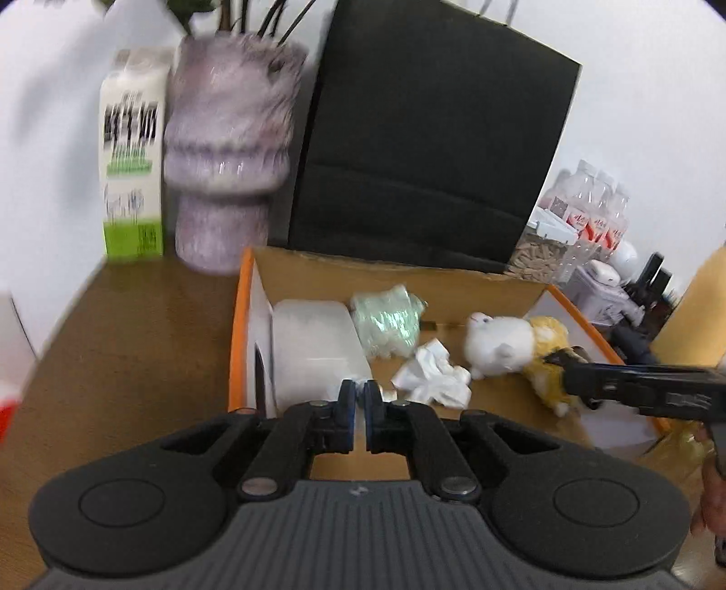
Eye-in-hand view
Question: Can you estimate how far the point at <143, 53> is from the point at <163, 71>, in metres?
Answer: 0.041 metres.

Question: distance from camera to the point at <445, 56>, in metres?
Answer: 0.240 metres.

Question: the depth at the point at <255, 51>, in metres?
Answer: 0.205 metres.

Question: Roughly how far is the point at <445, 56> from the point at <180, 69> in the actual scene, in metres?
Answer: 0.238 metres.

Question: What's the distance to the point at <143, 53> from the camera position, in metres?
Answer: 0.212 metres.

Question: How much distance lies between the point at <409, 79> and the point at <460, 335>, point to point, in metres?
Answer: 0.257 metres.

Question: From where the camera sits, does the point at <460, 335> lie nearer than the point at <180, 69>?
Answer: No.

